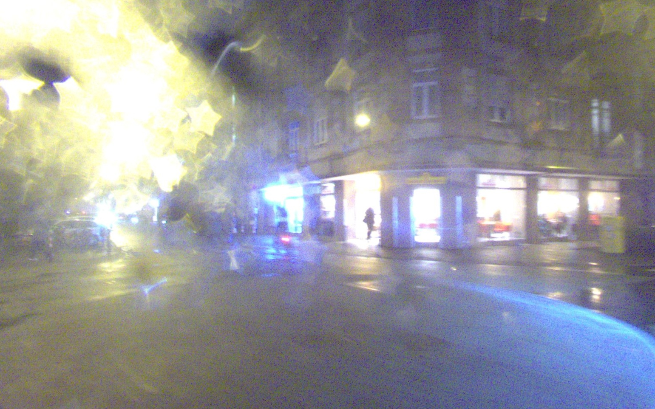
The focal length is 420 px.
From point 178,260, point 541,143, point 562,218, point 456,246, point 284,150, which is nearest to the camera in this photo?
point 178,260

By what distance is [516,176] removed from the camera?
18651mm

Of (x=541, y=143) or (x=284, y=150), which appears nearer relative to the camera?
(x=541, y=143)

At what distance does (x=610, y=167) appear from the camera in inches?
843

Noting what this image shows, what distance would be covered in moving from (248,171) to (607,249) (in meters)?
25.4

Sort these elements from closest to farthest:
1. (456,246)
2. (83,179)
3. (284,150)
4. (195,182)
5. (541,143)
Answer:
1. (456,246)
2. (541,143)
3. (284,150)
4. (195,182)
5. (83,179)

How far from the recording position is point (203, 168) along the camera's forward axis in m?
48.1

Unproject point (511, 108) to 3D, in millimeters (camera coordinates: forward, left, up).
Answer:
(18191, -7959, 4038)

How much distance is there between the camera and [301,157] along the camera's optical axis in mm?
24821

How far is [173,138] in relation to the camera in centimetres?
6661

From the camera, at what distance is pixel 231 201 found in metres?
38.5

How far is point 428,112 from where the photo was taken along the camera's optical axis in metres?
17.2

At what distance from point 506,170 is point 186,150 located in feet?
155

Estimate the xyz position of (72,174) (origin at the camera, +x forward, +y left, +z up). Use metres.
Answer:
(73.50, 43.88, 5.07)

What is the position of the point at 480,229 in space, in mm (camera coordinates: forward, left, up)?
(16690, -6028, -974)

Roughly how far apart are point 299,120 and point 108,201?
11.4 metres

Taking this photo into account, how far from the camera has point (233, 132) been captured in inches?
1499

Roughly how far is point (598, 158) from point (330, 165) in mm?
13419

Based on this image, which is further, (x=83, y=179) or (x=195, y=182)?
(x=83, y=179)

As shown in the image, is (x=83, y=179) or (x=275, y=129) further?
(x=83, y=179)

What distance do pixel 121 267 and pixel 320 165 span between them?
38.9ft

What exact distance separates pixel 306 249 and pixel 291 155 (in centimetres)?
856

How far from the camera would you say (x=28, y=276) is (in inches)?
459
